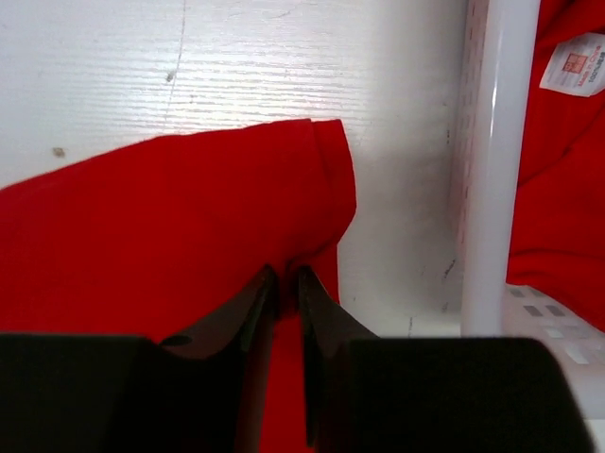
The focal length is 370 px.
1. How far should I advance the hand so its fingertips are level with the red cloth at x=133, y=240? Measure in millimeters.
39 mm
2. how far left-right is the red cloth at x=133, y=240 relative to the hand
Measure in millimeters.
left by 85 mm
